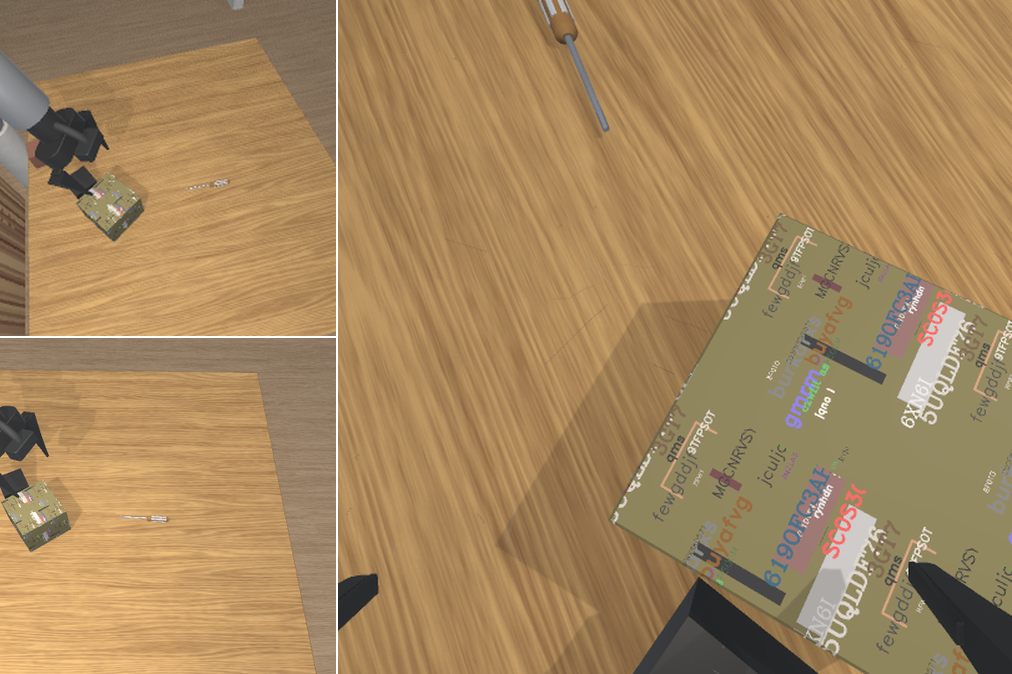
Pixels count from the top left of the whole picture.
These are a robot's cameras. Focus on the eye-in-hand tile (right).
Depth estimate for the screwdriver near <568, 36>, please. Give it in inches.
9.9 inches.
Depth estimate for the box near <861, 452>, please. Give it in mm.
124 millimeters.
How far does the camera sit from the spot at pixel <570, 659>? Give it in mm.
185 millimeters.
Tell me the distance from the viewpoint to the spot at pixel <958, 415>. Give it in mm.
124 millimeters.
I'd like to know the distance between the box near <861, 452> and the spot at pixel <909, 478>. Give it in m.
0.013 meters.
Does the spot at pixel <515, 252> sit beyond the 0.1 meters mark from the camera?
Yes.
